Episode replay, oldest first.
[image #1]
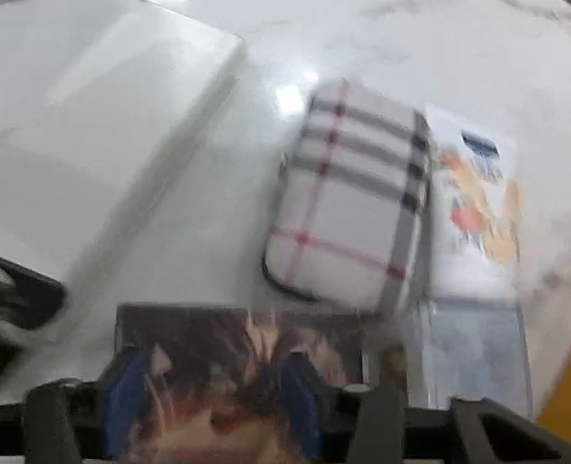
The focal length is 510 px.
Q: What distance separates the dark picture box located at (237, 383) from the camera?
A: About 16.5 centimeters from the camera.
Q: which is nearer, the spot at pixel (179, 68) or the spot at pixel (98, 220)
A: The spot at pixel (98, 220) is nearer.
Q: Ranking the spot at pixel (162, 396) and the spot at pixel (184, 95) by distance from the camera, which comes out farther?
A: The spot at pixel (184, 95) is farther.
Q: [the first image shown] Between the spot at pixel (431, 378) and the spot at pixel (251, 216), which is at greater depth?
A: The spot at pixel (251, 216), by depth.
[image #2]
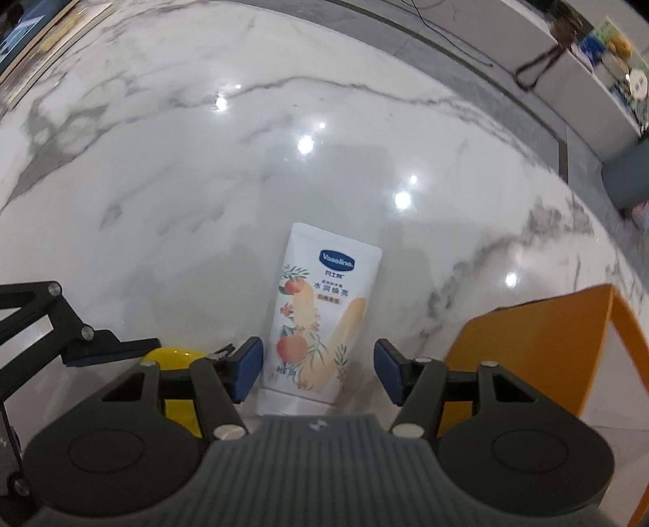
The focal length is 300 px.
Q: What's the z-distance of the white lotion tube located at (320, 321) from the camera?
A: It's 15.5 centimeters away.
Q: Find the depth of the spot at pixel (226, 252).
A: 17.8 centimeters or so.
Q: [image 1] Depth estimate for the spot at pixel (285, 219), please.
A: Maybe 19.8 centimeters.
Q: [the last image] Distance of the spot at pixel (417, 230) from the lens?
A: Looks like 20.0 centimeters.
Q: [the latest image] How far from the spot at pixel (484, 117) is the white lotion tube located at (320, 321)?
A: Roughly 26.1 centimeters in a straight line.
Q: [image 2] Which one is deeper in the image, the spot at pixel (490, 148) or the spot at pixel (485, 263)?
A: Looks like the spot at pixel (490, 148).
